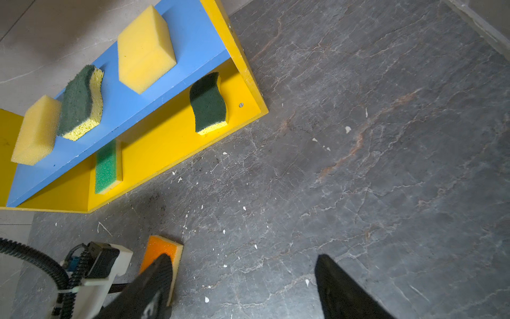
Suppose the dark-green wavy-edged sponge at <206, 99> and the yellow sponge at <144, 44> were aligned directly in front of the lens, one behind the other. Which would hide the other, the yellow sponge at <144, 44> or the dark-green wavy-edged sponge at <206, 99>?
The yellow sponge.
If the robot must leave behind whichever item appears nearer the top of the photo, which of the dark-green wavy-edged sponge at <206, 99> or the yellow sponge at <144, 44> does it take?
The dark-green wavy-edged sponge.
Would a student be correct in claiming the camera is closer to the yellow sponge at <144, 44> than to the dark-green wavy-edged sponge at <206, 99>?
Yes.
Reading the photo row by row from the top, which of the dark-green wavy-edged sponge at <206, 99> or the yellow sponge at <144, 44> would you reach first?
The yellow sponge.
